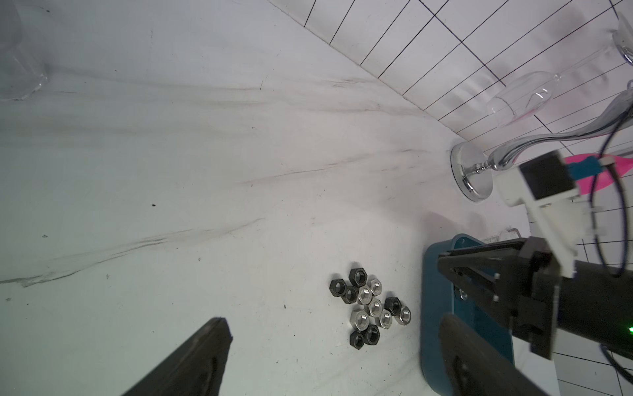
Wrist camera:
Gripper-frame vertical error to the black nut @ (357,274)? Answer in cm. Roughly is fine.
down: 16cm
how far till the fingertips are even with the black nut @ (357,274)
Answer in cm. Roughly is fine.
19cm
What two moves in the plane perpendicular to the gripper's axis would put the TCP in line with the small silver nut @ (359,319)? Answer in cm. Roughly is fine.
right: 5cm; down: 20cm
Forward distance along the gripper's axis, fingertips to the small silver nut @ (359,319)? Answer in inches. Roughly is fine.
6in
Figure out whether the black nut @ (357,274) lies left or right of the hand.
right
